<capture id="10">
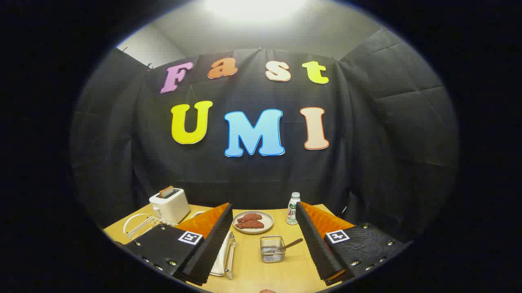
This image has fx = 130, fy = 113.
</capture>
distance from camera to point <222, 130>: 72.5 centimetres
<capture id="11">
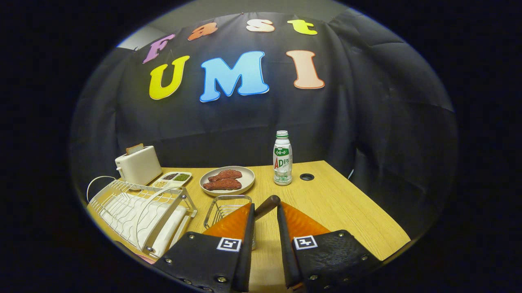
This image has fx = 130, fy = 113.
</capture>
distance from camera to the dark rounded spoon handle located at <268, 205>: 11.9 centimetres
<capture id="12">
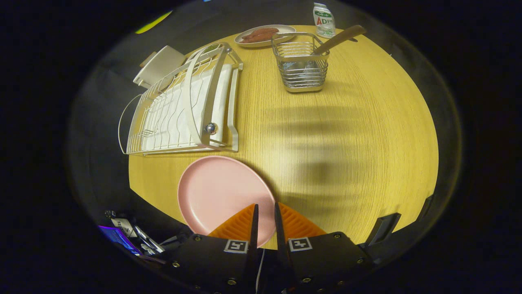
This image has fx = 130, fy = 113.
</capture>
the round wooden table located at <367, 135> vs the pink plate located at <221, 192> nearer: the round wooden table
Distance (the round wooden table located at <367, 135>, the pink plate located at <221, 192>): 26.0 centimetres
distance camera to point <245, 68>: 25.2 centimetres
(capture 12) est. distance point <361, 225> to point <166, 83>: 68.1 centimetres
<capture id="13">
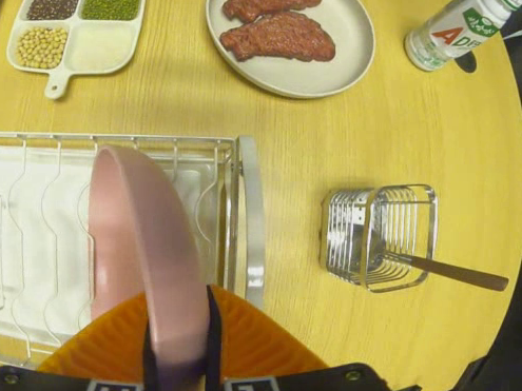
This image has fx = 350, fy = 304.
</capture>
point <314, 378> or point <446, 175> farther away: point <446, 175>
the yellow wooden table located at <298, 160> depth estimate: 35.1 centimetres
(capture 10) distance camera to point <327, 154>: 75.1 centimetres
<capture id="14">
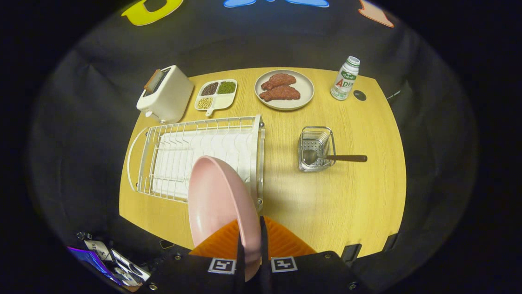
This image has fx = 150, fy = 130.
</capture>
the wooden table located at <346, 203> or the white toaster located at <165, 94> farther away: the white toaster
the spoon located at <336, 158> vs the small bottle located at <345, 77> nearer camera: the spoon
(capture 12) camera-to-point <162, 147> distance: 28.1 centimetres
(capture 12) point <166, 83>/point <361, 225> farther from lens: point <166, 83>
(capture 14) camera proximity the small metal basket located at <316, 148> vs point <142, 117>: the small metal basket located at <316, 148>
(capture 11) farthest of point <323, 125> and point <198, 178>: point <323, 125>
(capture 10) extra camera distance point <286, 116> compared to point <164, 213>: 35.6 centimetres
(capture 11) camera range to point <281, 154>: 38.4 centimetres
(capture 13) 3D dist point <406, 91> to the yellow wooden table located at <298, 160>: 18.0 centimetres
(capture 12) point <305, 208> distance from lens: 17.0 centimetres
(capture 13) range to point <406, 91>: 38.6 centimetres
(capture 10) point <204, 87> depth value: 72.1 centimetres
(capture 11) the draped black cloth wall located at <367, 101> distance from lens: 49.4 centimetres
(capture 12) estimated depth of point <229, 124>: 21.7 centimetres
